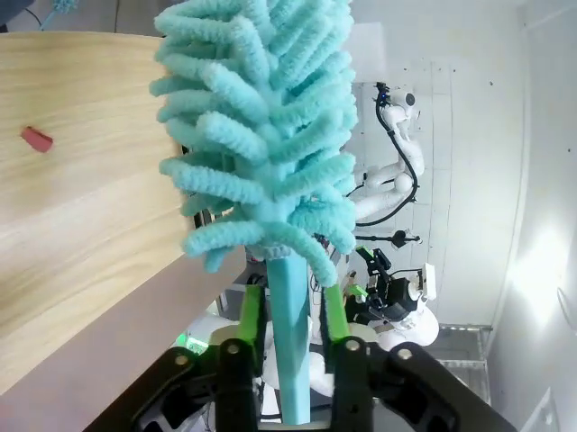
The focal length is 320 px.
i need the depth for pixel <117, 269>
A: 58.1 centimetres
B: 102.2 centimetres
A
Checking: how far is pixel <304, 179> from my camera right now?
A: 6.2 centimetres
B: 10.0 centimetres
B
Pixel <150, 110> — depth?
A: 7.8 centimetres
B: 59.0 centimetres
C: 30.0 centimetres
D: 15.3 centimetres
B
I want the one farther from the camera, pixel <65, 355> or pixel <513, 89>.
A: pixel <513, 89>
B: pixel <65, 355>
A
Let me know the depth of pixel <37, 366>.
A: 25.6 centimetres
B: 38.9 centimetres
B
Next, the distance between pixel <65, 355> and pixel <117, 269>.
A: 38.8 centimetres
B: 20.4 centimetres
B
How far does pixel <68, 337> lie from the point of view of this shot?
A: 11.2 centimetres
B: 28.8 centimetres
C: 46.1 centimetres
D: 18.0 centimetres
C
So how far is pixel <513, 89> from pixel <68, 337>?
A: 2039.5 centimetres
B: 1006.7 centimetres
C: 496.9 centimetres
C
